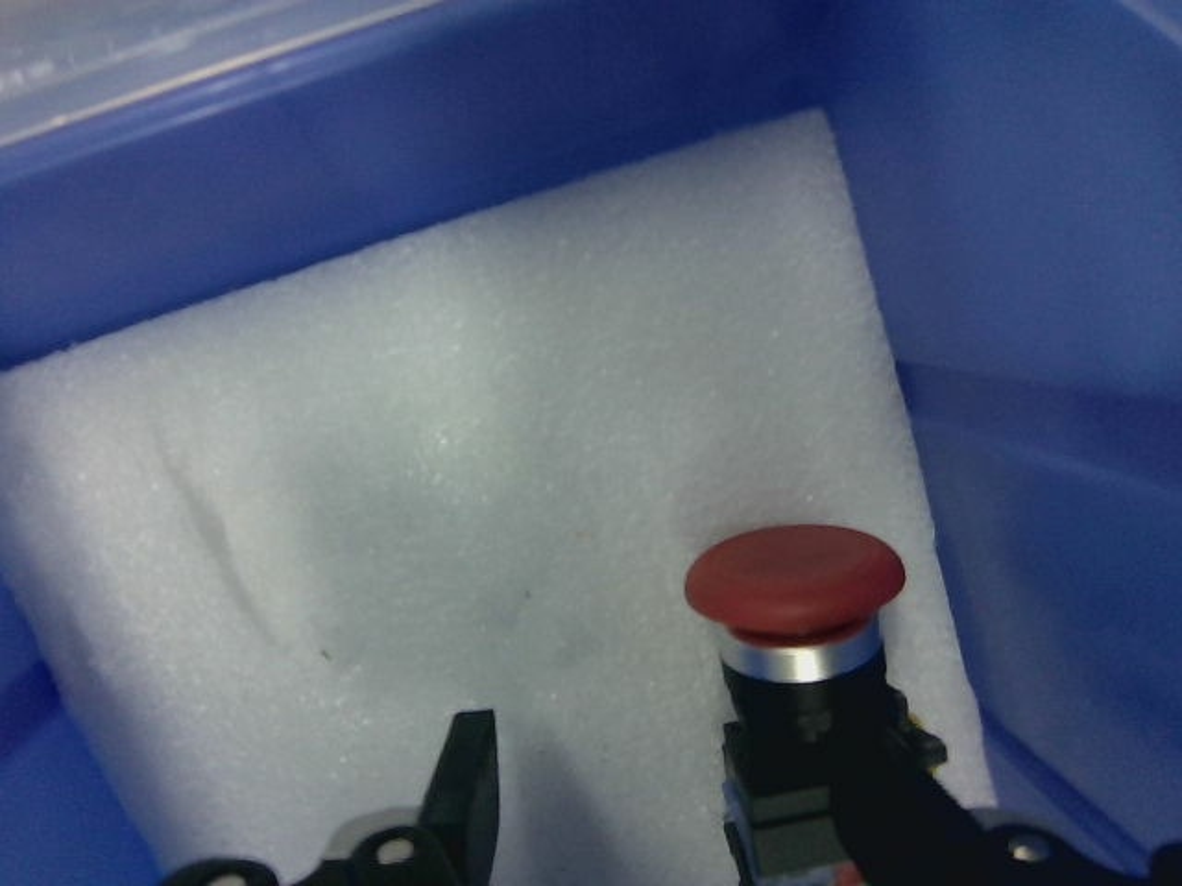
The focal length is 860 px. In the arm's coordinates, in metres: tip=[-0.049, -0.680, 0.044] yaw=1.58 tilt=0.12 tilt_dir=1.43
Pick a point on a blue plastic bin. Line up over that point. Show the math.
Blue plastic bin: at (1035, 222)
Going straight down, the gripper lands at: (647, 715)
Offset right in the image: about 0.043 m
Offset up in the image: about 0.092 m
Image right, in the arm's axes = (cos(yaw), sin(yaw)) = (cos(1.58), sin(1.58)) = (-0.009, 1.000)
Image up, in the arm's axes = (-sin(yaw), cos(yaw)) = (-1.000, -0.009)
Move = offset right * image right + offset up * image up = 0.043 * (-0.009, 1.000) + 0.092 * (-1.000, -0.009) = (-0.092, 0.042) m
New position = tip + move = (-0.049, -0.680) + (-0.092, 0.042) = (-0.141, -0.638) m
Length of the move = sqrt((-0.092)^2 + 0.042^2) = 0.101 m
Lined up before the move (within 0.02 m)? 0.101 >= 0.02, so no
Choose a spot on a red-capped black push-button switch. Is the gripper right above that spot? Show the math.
Red-capped black push-button switch: at (798, 667)
Going straight down, the gripper lands at: (647, 715)
Offset right in the image: about 0.020 m
Offset up in the image: about 0.021 m
Image right, in the arm's axes = (cos(yaw), sin(yaw)) = (cos(1.58), sin(1.58)) = (-0.009, 1.000)
Image up, in the arm's axes = (-sin(yaw), cos(yaw)) = (-1.000, -0.009)
Move = offset right * image right + offset up * image up = 0.020 * (-0.009, 1.000) + 0.021 * (-1.000, -0.009) = (-0.021, 0.020) m
New position = tip + move = (-0.049, -0.680) + (-0.021, 0.020) = (-0.070, -0.660) m
Length of the move = sqrt((-0.021)^2 + 0.020^2) = 0.029 m
Lined up (within 0.02 m)? 0.029 >= 0.02, so no
